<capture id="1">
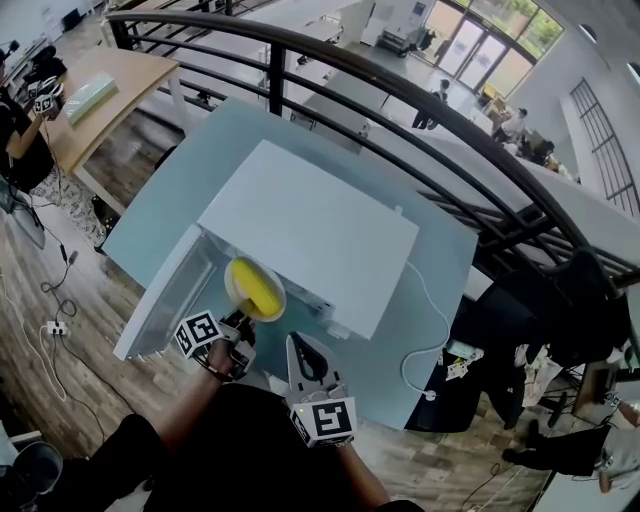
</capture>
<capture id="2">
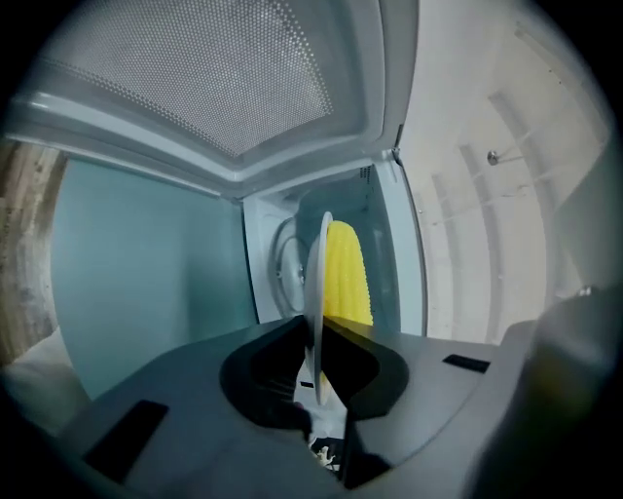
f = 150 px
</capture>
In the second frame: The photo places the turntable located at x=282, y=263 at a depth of 251 mm.
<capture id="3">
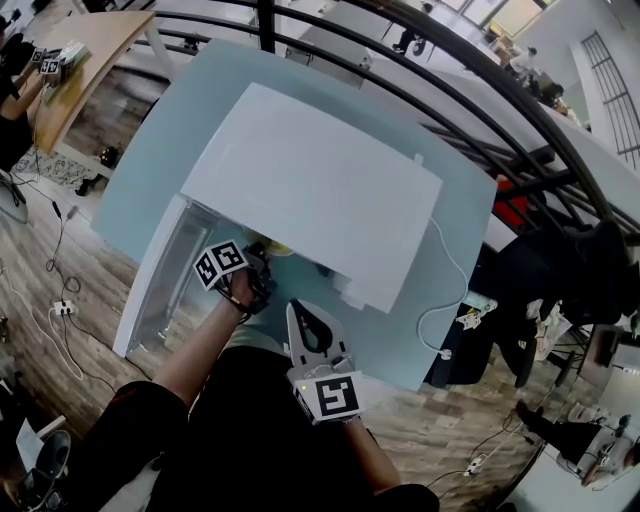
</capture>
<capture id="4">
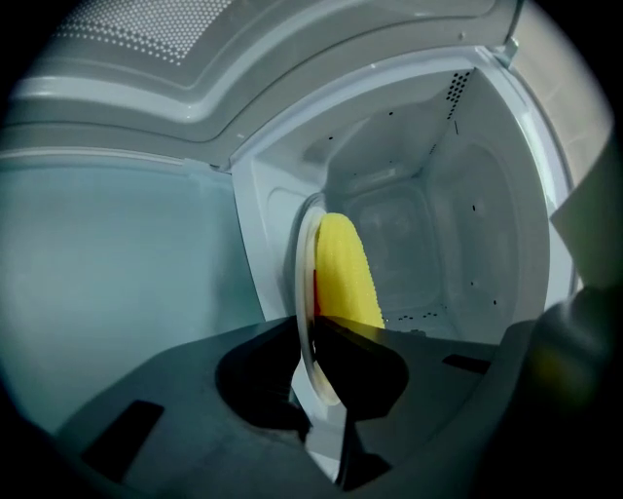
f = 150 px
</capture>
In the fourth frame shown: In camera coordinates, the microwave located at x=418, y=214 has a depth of 236 mm.
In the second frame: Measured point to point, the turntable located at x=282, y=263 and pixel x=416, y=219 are 207 mm apart.
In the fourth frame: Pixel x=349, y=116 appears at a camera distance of 82 mm.
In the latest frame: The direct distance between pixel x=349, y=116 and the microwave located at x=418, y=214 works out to 233 mm.
